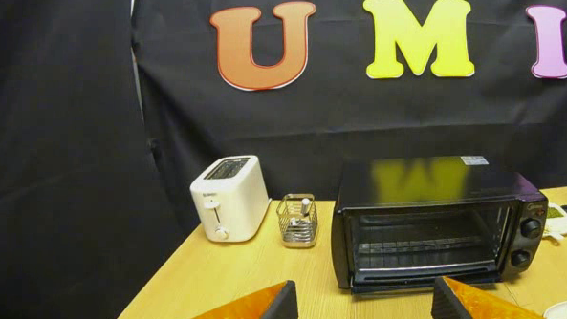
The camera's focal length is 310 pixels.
The distance between the camera and the point at (x=418, y=267) comes out to 438 mm.
The distance between the camera and the black electric oven at (x=430, y=224) comes out to 543 mm.
The distance between the camera and the point at (x=426, y=125) comes out to 819 mm.
The distance between the camera and the white toaster at (x=229, y=196) comes out to 622 mm.
The distance between the camera and the point at (x=306, y=158) comes out to 904 mm.
The distance between the camera and the point at (x=161, y=284) comes out to 530 mm.
Of the point at (x=245, y=233) and the point at (x=314, y=170), the more distant from the viewpoint is the point at (x=314, y=170).
